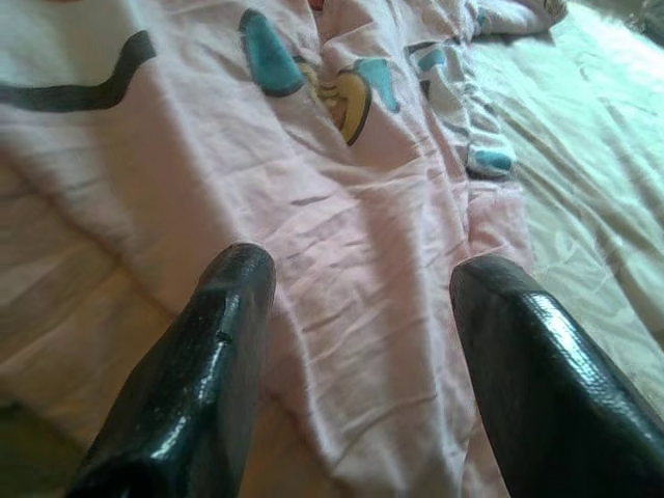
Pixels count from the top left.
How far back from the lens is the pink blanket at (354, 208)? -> approximately 225 mm
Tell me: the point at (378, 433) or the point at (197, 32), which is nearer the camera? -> the point at (378, 433)
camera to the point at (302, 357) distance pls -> approximately 163 mm
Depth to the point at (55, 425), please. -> approximately 150 mm
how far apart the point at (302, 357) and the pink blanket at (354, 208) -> approximately 92 mm
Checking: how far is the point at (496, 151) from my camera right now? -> approximately 334 mm
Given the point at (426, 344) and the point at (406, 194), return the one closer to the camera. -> the point at (426, 344)
